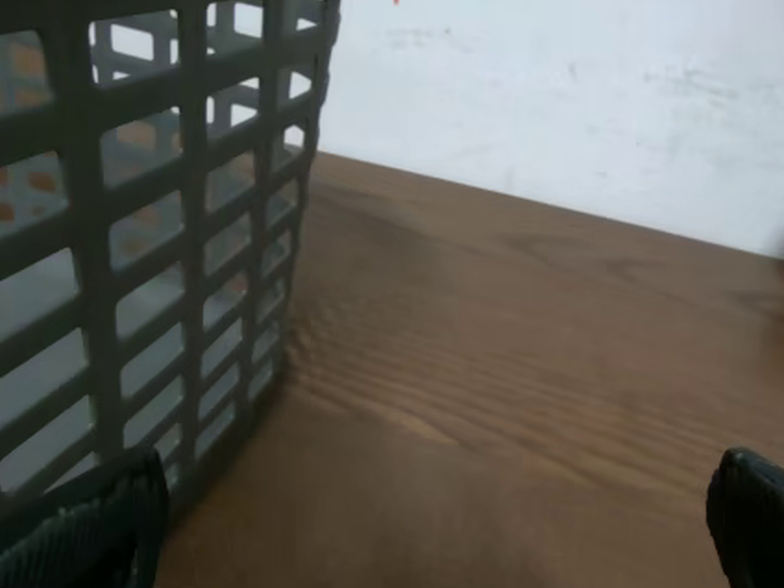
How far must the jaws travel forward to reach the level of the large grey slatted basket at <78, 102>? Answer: 5.2 cm
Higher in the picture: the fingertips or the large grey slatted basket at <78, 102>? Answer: the large grey slatted basket at <78, 102>
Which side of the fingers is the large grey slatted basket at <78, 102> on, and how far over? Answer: left by 7.1 cm
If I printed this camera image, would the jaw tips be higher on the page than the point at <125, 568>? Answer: yes
